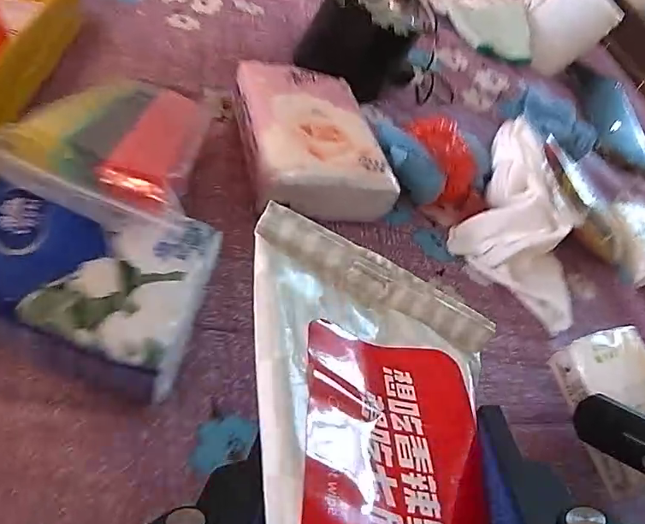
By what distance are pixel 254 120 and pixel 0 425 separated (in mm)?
142

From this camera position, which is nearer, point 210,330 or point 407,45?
point 210,330

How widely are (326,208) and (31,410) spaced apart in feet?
0.42

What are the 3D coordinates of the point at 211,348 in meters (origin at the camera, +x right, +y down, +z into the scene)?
(-0.034, 0.026, 0.157)

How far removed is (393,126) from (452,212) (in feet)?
0.17

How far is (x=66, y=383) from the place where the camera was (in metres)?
0.13

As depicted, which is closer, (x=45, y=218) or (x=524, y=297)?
(x=45, y=218)

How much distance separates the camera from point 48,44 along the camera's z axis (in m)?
0.18

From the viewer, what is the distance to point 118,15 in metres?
0.25

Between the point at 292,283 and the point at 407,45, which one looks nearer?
the point at 292,283

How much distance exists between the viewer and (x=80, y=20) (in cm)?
21.8

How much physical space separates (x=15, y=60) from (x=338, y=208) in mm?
134

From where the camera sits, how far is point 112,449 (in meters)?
0.12

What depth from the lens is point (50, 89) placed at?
19.7cm

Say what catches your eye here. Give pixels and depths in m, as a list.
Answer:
- yellow box [46, 25]: 0.169 m
- red wipes pack [388, 478]: 0.096 m

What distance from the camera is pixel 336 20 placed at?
0.26 meters

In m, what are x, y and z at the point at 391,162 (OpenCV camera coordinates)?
(0.029, -0.043, 0.223)

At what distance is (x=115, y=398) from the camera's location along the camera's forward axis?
135mm
